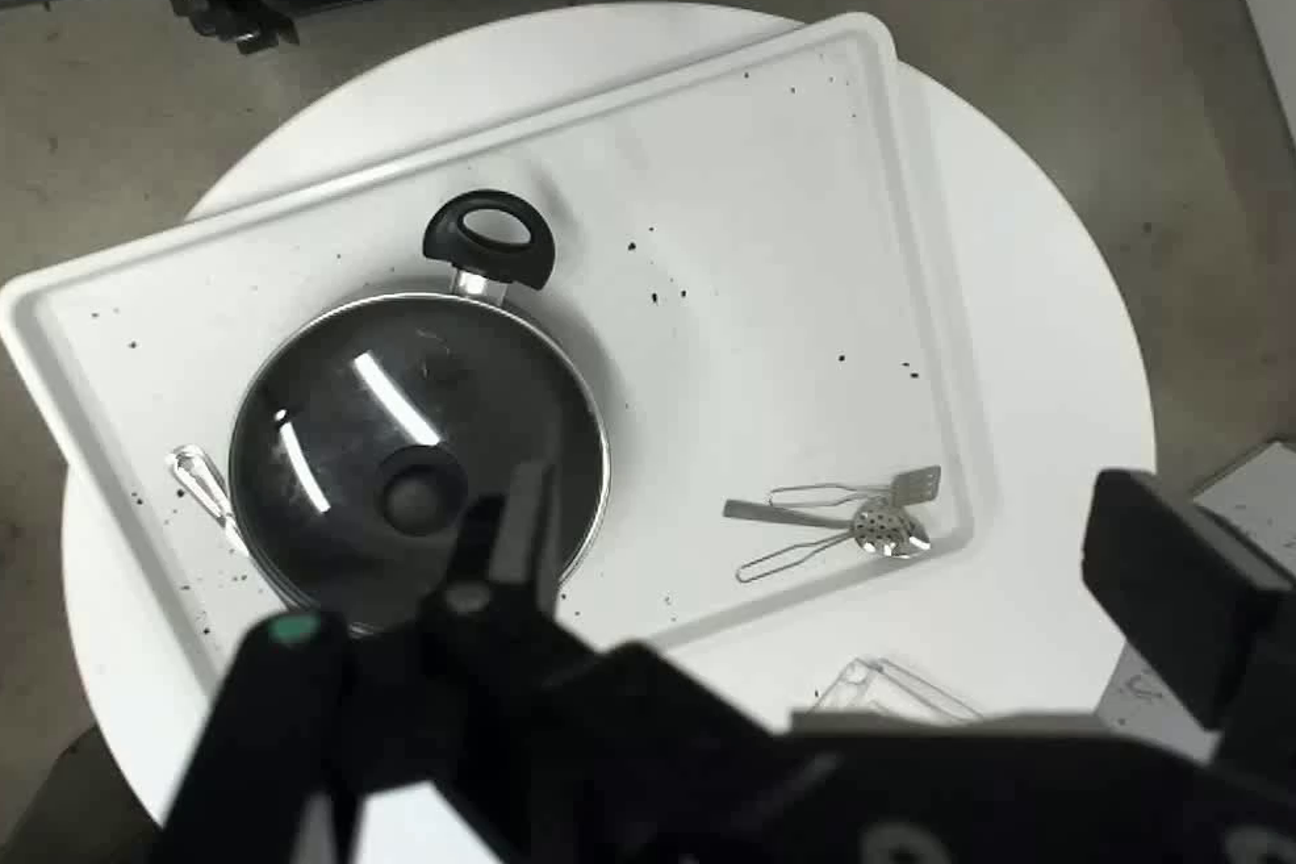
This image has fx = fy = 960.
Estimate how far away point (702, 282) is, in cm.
73.8
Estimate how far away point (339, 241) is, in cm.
70.4
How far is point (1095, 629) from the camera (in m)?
0.860
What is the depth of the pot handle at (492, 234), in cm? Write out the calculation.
Physical size ≈ 8.1 cm
Opposite edges: (435, 214), (553, 255)
Apparent size = √((553 − 435)² + (255 − 214)²) = 125 px
Depth = focal length × physical size / apparent size = 960 × 8.1 / 125 = 62.2 cm
